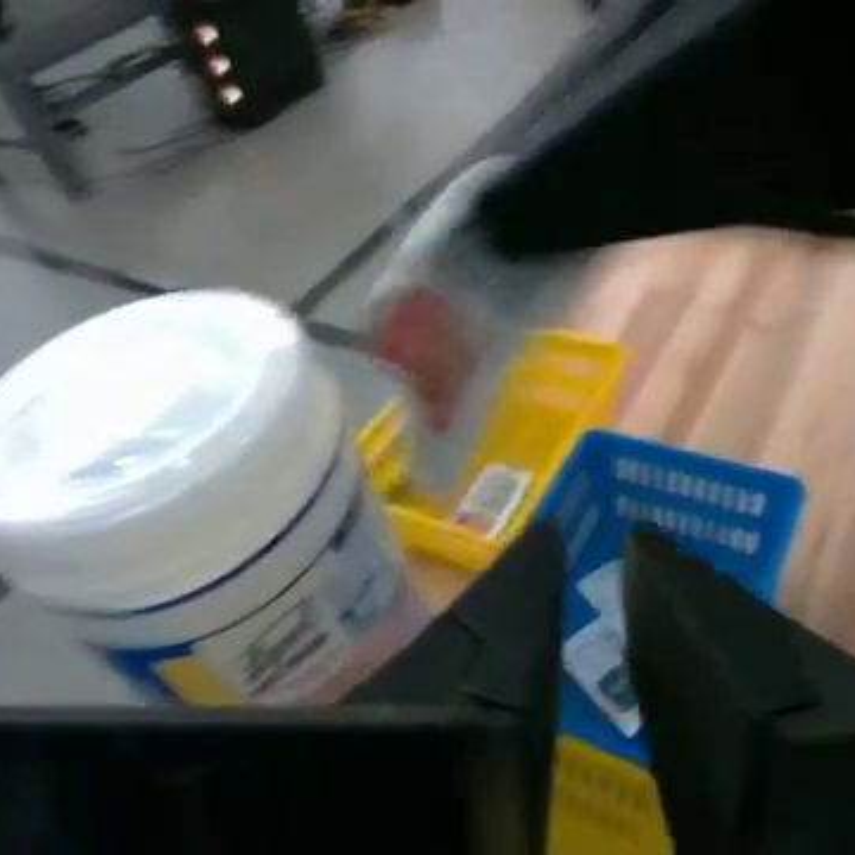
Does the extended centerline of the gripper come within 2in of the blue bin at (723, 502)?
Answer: nope
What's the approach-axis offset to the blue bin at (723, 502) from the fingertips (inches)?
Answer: 9.8in
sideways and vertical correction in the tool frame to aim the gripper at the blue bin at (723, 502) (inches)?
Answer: 3.3in to the right, then 4.1in down
